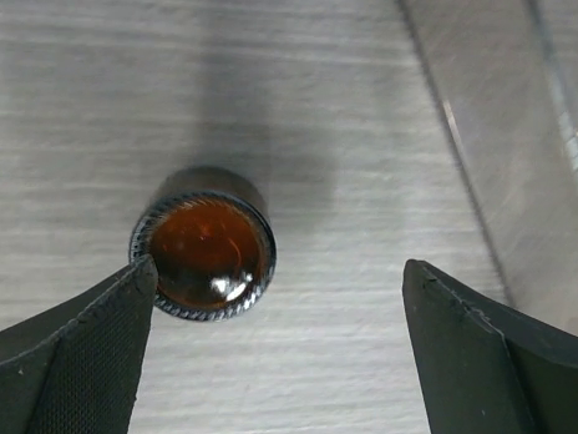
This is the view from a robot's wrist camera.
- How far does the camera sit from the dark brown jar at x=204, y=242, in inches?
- 6.2 inches.
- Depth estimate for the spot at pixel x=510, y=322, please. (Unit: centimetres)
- 9.6 centimetres.
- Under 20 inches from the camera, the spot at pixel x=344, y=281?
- Yep.
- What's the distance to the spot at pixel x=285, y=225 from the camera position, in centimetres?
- 18.8 centimetres.
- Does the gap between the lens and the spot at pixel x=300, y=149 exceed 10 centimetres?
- Yep.
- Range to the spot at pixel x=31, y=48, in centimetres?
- 15.6 centimetres.
